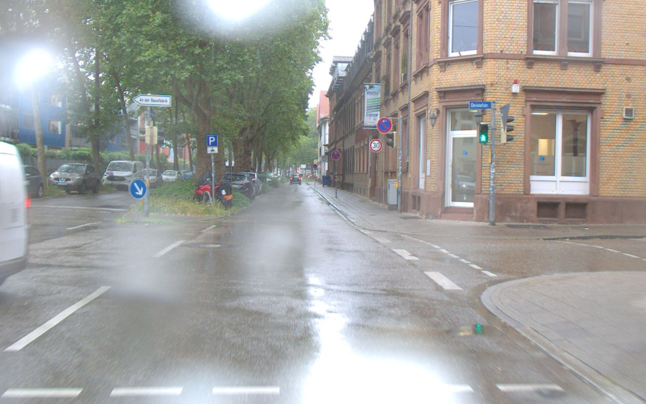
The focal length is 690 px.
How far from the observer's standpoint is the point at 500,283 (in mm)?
9832

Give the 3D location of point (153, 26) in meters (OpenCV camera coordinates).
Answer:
(-6.44, -6.35, 26.00)

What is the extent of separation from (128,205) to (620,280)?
51.4ft

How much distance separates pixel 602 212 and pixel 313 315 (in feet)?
54.2

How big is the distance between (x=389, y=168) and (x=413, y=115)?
271 inches

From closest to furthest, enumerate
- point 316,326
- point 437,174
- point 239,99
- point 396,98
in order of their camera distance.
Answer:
point 316,326 → point 437,174 → point 396,98 → point 239,99

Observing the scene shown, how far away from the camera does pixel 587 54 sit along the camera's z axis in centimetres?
2135

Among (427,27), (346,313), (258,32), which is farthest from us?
(258,32)

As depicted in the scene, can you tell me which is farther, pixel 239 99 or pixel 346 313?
pixel 239 99

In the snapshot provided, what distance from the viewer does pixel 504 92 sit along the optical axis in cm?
2086

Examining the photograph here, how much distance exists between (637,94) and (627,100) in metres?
0.38

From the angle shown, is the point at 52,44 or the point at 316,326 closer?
the point at 316,326

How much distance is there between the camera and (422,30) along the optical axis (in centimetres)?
2502

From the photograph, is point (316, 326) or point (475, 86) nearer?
point (316, 326)

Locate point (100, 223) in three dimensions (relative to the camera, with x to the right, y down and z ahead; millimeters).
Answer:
(-6492, 599, 20139)

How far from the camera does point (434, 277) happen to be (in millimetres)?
10142

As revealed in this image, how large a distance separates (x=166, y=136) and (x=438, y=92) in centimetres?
1561

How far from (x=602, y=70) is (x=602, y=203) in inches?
153

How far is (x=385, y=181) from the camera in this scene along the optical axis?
32.0 metres

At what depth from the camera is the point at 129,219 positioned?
21.5m

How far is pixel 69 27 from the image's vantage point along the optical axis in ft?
137

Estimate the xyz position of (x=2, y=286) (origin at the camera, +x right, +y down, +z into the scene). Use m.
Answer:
(-3.60, 0.91, 7.78)

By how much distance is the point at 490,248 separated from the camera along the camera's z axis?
46.8 ft
